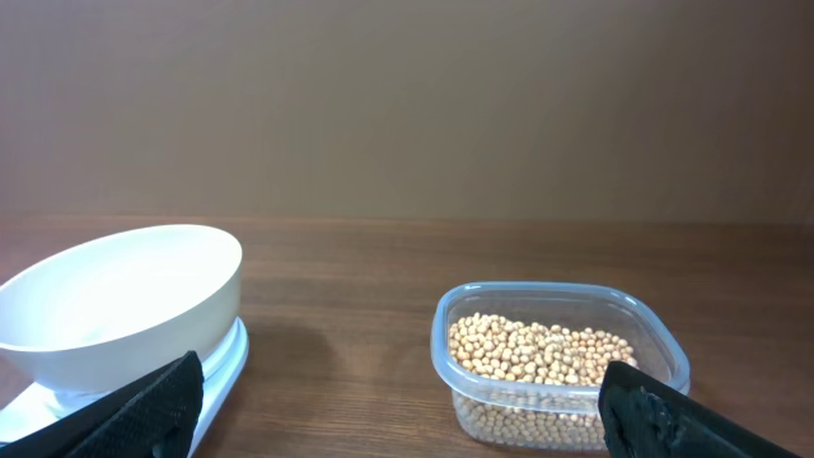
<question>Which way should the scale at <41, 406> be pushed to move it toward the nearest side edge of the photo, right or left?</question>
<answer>left</answer>
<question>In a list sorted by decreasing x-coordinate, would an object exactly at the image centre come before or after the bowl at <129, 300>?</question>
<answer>before</answer>
